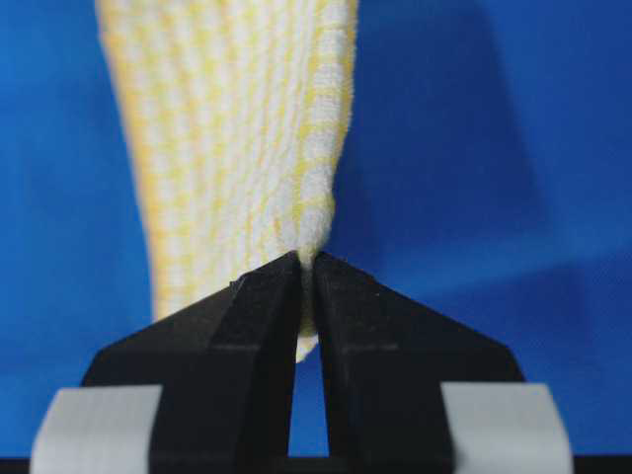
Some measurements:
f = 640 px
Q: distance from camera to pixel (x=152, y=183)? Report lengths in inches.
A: 11.1in
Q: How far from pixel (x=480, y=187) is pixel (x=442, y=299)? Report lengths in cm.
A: 5.0cm
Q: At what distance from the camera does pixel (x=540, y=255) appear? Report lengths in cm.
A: 26.4cm
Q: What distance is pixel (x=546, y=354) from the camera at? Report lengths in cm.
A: 25.8cm
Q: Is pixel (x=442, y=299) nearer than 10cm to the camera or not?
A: nope
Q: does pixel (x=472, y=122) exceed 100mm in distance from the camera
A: yep
